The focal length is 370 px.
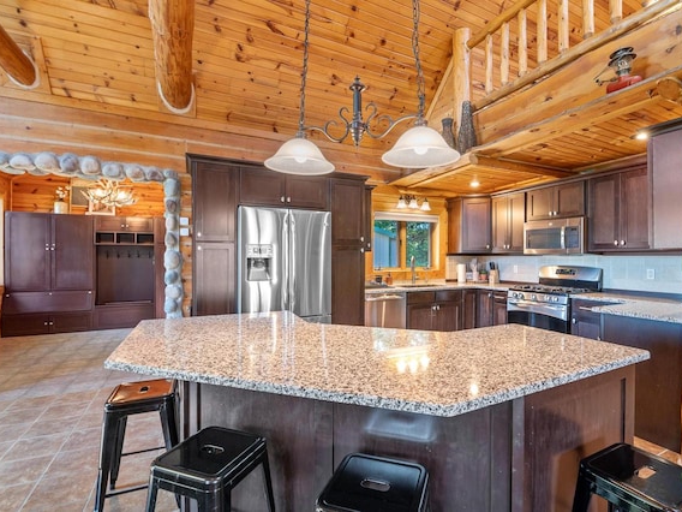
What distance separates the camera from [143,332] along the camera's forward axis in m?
2.01

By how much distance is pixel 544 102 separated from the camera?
299cm

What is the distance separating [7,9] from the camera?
3304 mm

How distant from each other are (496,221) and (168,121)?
4340 mm

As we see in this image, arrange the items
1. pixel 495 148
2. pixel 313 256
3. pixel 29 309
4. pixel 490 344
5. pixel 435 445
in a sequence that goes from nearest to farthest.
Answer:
pixel 435 445, pixel 490 344, pixel 495 148, pixel 313 256, pixel 29 309

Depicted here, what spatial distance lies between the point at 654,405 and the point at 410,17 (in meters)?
4.04

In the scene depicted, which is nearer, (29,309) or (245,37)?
(245,37)

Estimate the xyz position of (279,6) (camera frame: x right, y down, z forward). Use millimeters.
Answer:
(-579, -2348, 3513)

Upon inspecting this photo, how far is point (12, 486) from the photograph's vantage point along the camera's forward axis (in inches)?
85.0

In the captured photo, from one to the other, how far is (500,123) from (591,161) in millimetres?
1411

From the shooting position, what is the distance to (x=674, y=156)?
2.53 meters

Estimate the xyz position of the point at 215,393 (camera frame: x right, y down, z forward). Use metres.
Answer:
(-0.53, 0.58, 1.59)

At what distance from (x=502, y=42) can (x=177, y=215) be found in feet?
12.1

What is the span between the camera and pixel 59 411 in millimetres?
3174

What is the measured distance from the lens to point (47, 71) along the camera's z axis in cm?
369

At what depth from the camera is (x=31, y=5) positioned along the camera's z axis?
330 cm

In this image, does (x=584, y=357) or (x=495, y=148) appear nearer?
(x=584, y=357)

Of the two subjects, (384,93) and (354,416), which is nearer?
(354,416)

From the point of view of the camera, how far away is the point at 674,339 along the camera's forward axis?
242cm

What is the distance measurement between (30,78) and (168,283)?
232 cm

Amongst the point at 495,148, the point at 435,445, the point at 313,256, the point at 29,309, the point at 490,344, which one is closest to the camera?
the point at 435,445

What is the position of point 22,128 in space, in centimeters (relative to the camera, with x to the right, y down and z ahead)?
(-315, -126, 376)

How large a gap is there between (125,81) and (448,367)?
424cm
